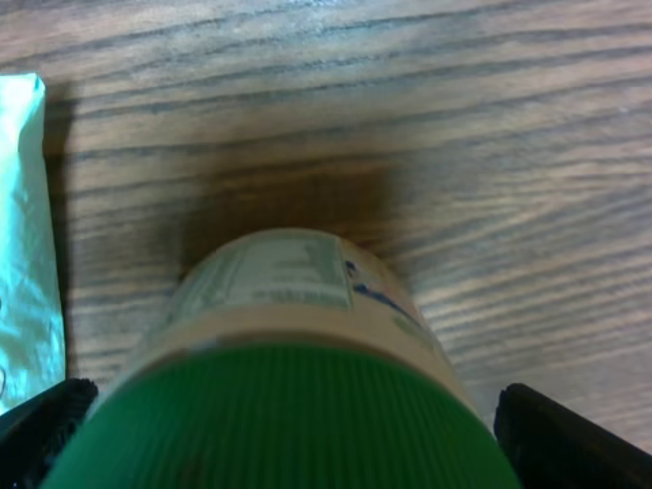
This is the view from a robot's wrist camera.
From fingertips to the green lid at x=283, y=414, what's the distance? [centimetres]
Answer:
4.6 cm
